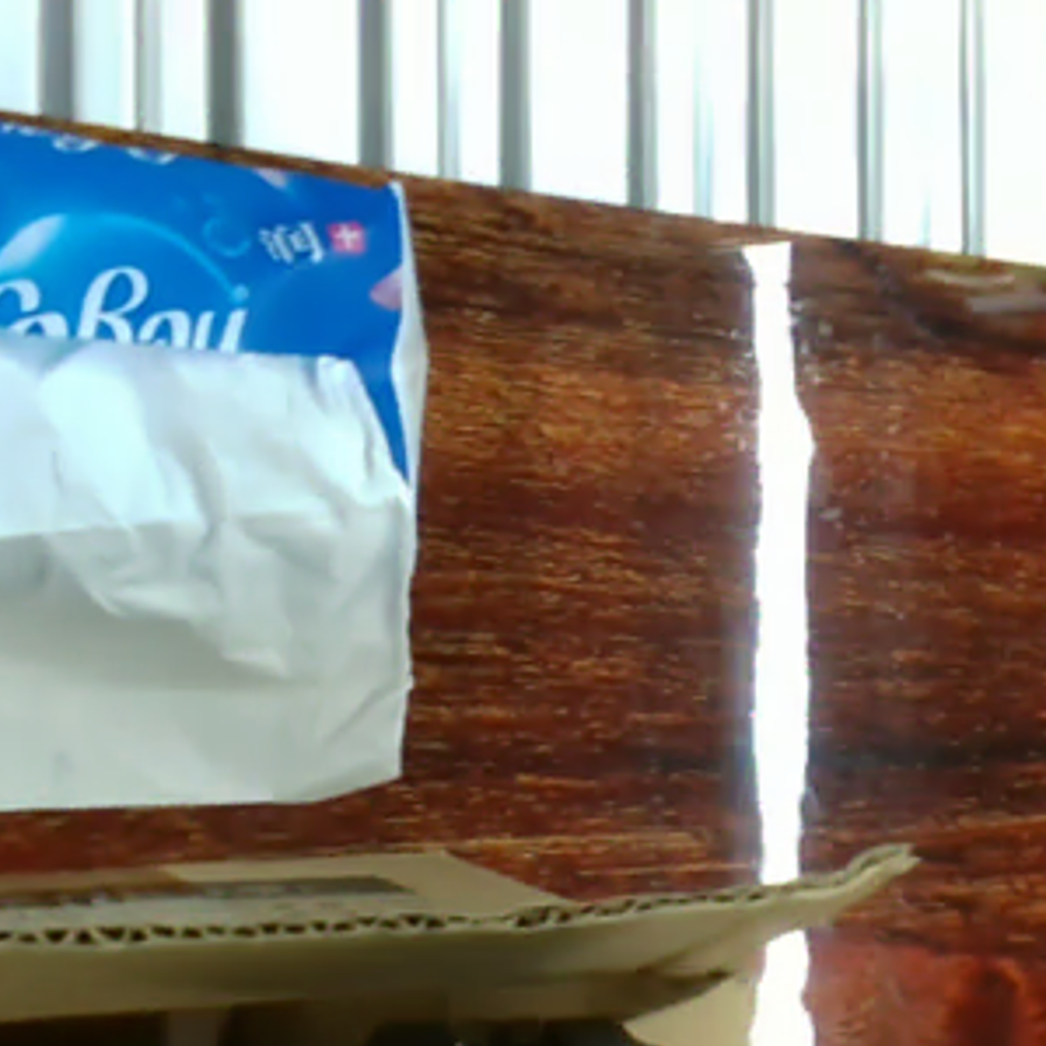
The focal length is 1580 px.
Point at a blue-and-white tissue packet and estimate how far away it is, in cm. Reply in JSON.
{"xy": [71, 351], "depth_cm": 32.8}
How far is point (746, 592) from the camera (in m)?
0.461
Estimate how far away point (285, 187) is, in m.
0.366
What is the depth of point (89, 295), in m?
0.329
